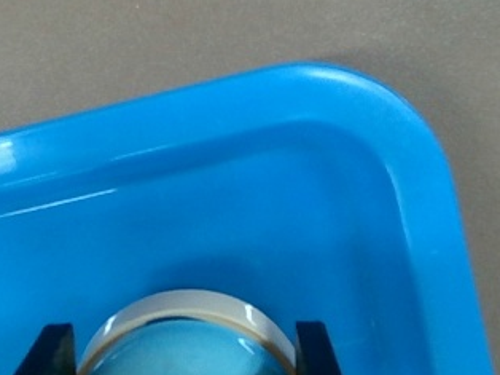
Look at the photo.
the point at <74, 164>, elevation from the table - 0.033 m.
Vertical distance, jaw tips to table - 0.026 m.
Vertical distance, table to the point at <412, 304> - 0.029 m.
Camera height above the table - 0.182 m.
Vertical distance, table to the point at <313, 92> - 0.035 m.
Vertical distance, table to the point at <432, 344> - 0.032 m.
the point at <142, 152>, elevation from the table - 0.034 m.
